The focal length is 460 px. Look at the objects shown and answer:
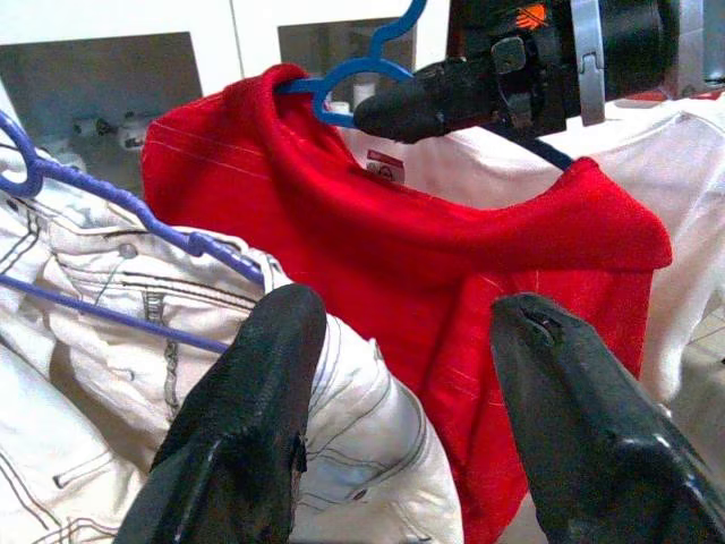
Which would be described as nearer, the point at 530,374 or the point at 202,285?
the point at 530,374

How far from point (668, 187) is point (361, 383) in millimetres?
291

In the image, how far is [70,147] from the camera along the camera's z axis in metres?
0.689

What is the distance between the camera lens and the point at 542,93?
19.4 cm

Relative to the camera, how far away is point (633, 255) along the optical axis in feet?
0.881

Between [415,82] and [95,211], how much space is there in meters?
0.158

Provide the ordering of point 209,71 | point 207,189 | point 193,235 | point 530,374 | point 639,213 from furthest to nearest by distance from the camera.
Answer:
point 209,71, point 207,189, point 639,213, point 193,235, point 530,374

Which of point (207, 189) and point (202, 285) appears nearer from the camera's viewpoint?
point (202, 285)

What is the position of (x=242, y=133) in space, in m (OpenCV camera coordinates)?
(-0.079, -0.089, 0.295)

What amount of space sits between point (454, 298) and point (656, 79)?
0.162 m

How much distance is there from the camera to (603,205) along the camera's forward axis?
0.251 meters

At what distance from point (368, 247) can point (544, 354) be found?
0.735 ft

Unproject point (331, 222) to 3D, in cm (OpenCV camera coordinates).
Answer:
(-2.2, -3.1, 29.2)

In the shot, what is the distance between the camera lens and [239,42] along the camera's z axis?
65.9cm

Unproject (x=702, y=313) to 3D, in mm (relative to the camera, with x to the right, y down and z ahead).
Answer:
(265, 33, 360)

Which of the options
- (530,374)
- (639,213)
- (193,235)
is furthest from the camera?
(639,213)

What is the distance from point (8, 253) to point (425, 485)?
0.241 metres

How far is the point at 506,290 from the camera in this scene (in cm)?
29.2

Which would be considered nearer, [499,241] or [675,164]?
[499,241]

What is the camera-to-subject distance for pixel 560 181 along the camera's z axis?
0.258 meters

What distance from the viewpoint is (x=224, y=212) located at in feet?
1.068

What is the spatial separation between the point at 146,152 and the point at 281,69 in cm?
13.2

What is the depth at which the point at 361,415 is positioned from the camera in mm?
213
